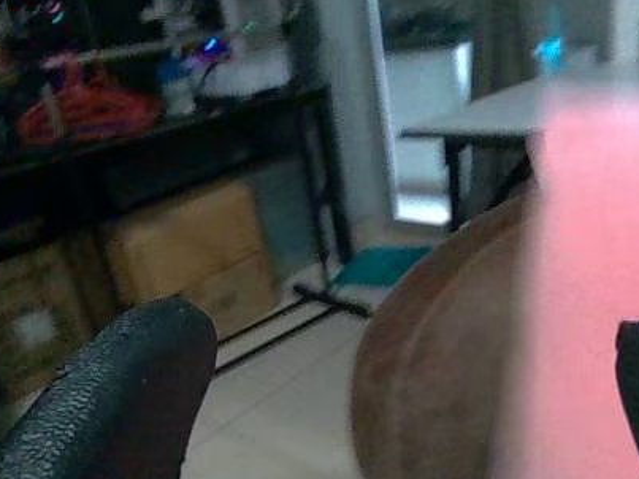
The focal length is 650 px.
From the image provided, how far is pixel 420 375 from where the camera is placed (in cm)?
67.2

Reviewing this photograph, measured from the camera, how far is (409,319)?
696mm

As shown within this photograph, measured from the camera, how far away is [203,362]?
0.328 feet

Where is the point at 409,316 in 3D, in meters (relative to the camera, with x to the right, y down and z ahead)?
(0.100, 0.085, 0.698)

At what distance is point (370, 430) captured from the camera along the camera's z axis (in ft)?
2.263

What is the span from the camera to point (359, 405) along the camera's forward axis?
27.57 inches

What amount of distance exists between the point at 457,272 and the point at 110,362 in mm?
658

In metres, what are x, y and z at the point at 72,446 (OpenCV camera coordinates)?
(-0.025, 0.021, 0.065)

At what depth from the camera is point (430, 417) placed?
26.30 inches

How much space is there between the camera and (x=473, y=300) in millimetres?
693

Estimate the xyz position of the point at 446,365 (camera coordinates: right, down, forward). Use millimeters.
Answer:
(137, 135, 675)

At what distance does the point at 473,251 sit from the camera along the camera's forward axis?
723mm

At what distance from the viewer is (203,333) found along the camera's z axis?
10.0 centimetres
